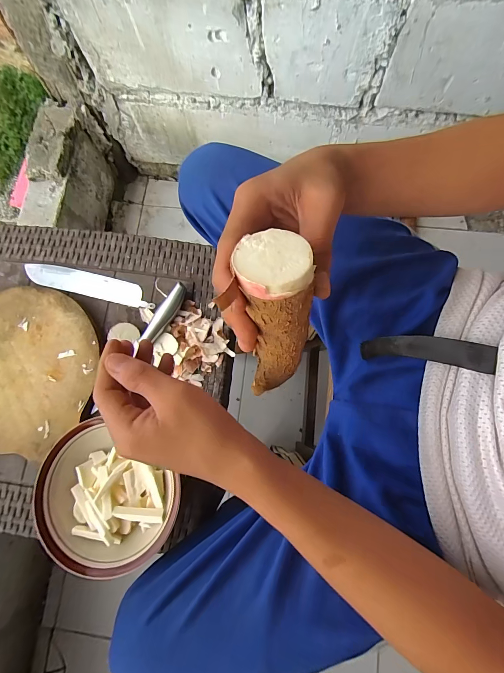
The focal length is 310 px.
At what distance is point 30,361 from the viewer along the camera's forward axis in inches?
17.69

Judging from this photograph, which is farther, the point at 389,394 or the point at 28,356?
the point at 28,356

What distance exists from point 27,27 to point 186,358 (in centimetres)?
77.1

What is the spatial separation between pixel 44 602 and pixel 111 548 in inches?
25.52

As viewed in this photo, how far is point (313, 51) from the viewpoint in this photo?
0.626m

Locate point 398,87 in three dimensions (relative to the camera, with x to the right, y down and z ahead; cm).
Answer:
(31.1, -52.9, 66.9)

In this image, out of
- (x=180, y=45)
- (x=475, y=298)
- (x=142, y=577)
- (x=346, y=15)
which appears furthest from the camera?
(x=180, y=45)

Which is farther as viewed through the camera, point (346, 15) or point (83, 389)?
point (346, 15)

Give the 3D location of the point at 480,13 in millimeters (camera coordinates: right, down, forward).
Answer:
(393, -555, 542)

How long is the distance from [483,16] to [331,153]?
638 mm

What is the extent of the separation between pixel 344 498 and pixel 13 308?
0.507 meters

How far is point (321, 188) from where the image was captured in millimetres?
194

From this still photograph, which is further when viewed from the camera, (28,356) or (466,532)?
(28,356)

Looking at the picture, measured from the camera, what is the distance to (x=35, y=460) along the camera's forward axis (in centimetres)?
42.1

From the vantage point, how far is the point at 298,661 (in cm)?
27.9

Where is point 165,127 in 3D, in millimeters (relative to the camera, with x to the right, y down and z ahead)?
(-234, -565, 848)

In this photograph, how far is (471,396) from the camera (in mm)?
258

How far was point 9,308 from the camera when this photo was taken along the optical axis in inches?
18.36

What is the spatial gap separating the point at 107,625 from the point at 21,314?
0.840 metres

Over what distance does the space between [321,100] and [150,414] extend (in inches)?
32.31

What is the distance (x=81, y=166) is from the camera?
819 mm

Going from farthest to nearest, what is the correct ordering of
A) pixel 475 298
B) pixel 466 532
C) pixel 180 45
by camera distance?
pixel 180 45, pixel 475 298, pixel 466 532

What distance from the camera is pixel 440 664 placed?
200 millimetres
